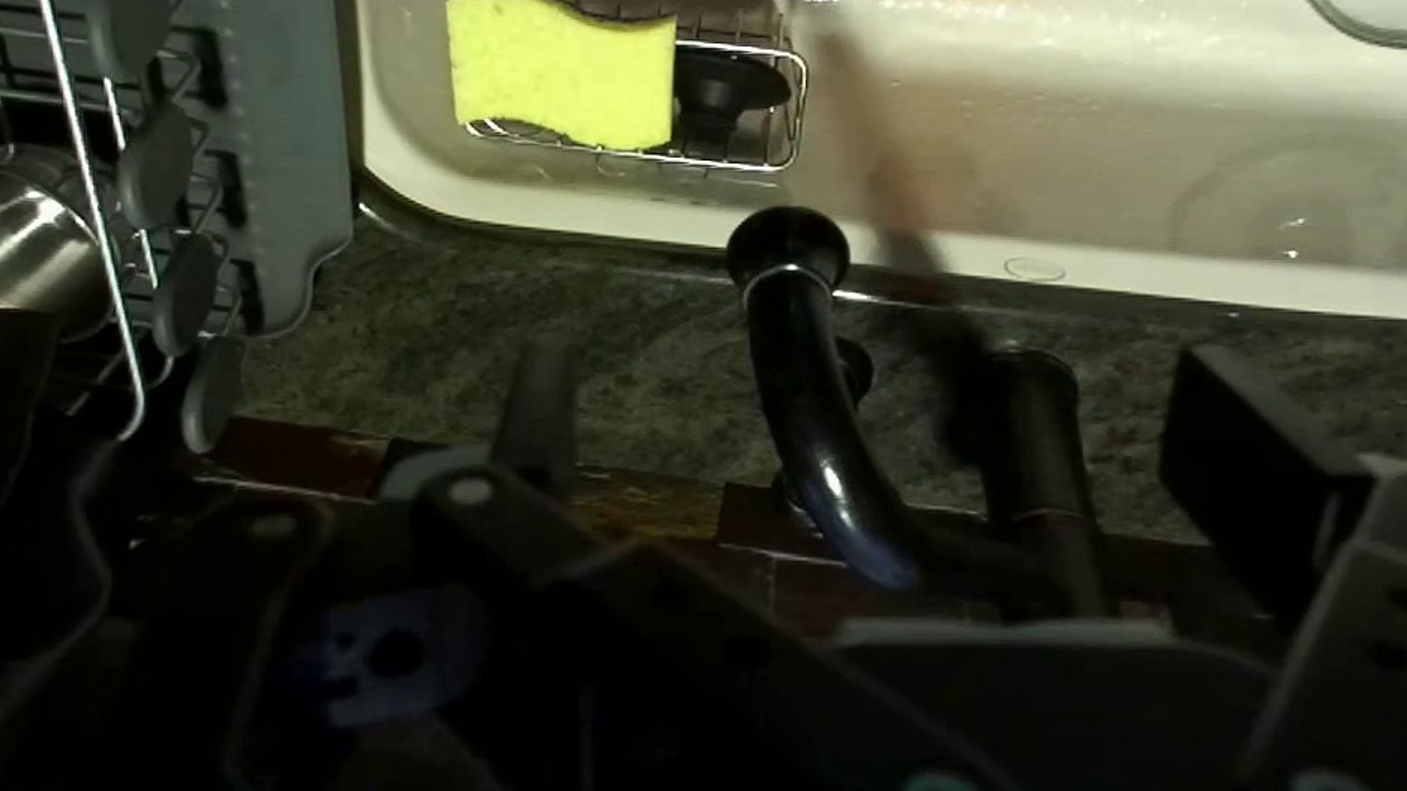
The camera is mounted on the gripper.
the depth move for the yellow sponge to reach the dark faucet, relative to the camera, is closer
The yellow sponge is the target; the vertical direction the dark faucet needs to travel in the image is up.
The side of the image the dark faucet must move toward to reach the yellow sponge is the left.
